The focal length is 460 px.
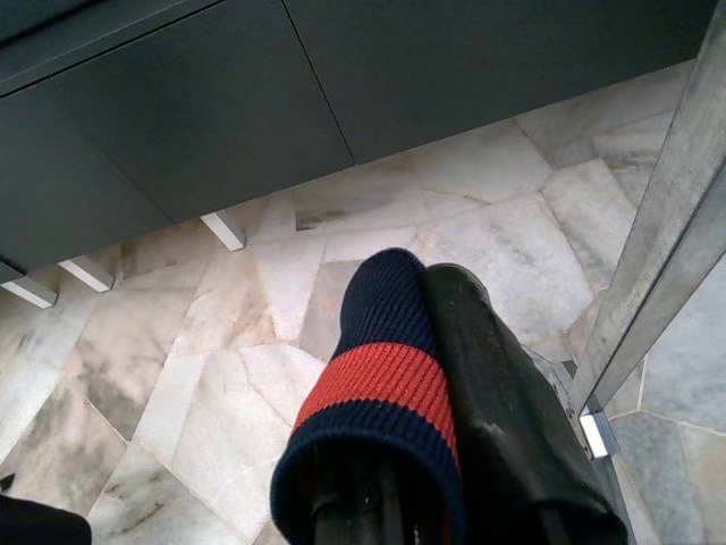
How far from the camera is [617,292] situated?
7.97 inches

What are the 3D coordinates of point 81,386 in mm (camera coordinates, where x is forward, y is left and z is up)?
(1040, 636, -267)

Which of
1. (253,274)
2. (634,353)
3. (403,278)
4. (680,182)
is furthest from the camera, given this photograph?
(253,274)

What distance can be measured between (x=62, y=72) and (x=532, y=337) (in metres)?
0.803

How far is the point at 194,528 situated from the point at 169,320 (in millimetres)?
452

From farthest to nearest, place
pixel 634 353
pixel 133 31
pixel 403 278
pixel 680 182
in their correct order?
pixel 133 31
pixel 634 353
pixel 680 182
pixel 403 278

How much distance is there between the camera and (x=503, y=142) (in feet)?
3.321

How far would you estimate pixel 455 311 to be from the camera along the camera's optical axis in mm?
71

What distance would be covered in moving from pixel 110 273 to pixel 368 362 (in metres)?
1.346

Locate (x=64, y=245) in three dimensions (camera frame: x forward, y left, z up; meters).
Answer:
(0.917, 0.595, 0.044)

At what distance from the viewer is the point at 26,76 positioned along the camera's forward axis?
0.640 m

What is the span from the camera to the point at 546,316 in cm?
77.3

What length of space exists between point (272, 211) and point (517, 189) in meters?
0.575

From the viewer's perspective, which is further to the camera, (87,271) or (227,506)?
(87,271)

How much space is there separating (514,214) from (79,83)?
29.77 inches

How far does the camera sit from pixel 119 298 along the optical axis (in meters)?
1.161

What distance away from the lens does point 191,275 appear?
111.4 cm

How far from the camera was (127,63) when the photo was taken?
631mm

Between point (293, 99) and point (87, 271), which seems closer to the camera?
point (293, 99)

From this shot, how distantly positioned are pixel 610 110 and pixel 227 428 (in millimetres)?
996

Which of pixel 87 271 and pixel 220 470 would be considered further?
pixel 87 271

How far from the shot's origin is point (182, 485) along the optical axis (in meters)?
0.826

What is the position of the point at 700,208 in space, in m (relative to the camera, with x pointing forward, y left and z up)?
(0.120, -0.088, 0.016)
